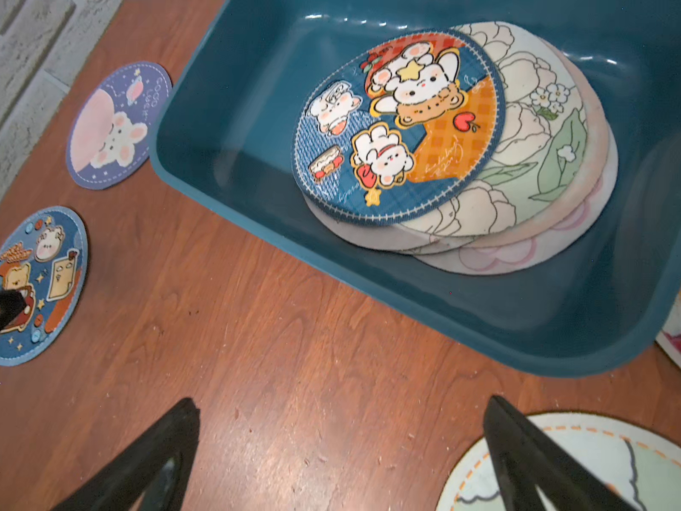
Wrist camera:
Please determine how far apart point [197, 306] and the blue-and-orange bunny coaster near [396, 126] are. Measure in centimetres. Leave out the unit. 23.6
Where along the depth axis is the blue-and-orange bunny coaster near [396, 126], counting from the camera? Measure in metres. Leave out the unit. 0.233
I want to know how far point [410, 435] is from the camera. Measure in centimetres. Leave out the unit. 20.1
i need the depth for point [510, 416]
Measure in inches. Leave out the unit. 3.3
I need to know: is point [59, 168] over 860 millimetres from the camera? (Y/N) N.
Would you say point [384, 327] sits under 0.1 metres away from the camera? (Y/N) N.
